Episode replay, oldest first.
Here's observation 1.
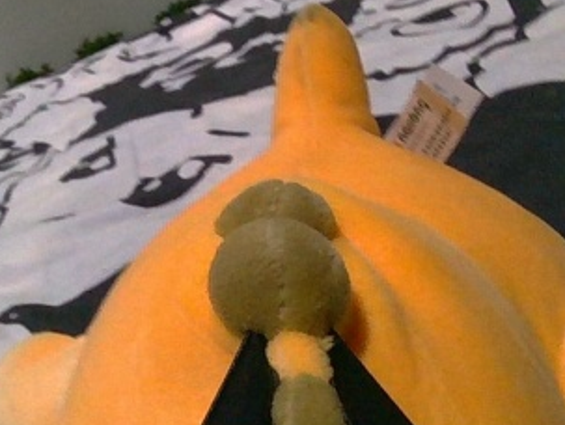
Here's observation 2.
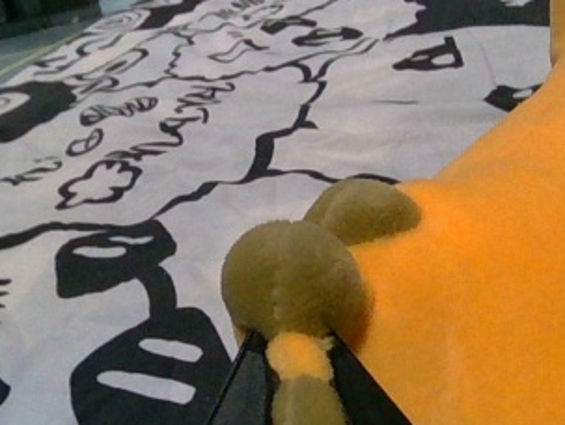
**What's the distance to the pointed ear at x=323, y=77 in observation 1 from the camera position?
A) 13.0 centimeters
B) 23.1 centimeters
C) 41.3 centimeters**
B

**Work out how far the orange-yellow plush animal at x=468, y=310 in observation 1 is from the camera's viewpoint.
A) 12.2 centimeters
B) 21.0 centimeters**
A

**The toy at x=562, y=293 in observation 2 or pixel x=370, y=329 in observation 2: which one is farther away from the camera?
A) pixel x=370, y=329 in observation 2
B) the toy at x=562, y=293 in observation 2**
B

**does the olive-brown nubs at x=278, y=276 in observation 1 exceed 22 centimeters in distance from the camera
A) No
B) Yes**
A

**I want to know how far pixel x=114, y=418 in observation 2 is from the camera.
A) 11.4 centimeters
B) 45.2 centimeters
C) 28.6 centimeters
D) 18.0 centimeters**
C

